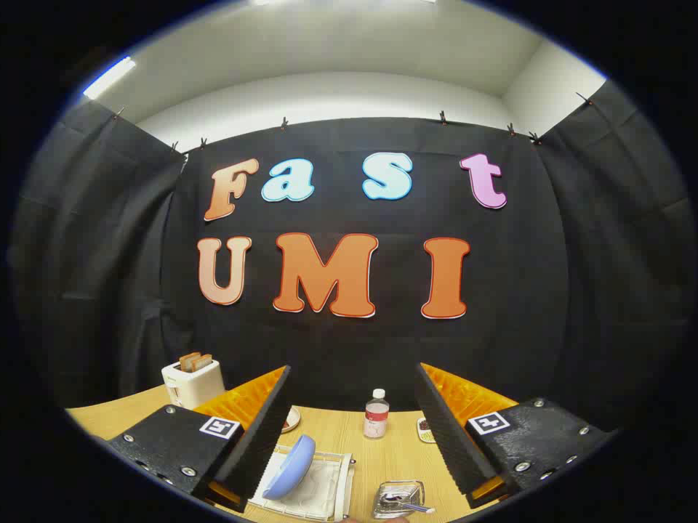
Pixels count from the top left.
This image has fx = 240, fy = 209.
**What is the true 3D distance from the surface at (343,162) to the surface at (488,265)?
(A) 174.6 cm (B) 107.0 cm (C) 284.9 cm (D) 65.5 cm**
(D)

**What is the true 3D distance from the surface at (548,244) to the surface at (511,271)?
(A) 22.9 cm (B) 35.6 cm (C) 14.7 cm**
(A)

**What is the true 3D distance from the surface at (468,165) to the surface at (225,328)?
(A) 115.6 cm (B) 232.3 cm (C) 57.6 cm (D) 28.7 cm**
(A)

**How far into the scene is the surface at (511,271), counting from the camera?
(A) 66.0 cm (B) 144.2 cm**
(A)

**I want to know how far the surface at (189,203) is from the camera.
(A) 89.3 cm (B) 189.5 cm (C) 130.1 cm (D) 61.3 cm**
(A)

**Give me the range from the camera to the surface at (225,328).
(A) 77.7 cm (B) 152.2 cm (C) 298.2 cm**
(A)

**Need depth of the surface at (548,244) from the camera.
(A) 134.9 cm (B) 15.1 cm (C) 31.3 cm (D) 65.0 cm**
(D)

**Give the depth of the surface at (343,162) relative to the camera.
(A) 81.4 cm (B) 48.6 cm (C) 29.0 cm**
(A)

